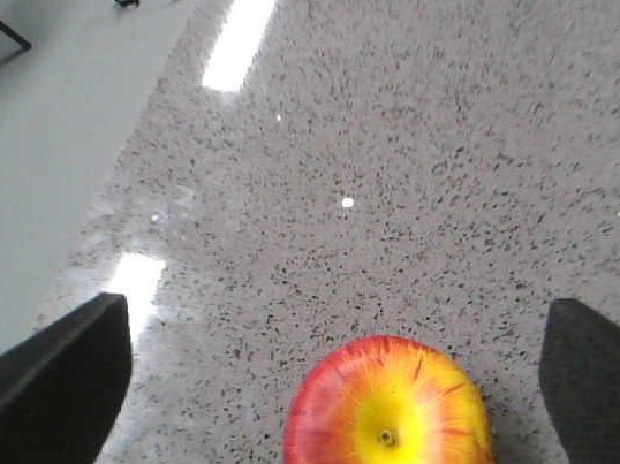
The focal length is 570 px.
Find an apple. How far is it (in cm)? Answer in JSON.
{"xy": [386, 420], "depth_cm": 18.2}
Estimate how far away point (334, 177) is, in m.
0.302
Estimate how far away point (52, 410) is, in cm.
8.5
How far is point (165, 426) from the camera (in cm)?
24.3
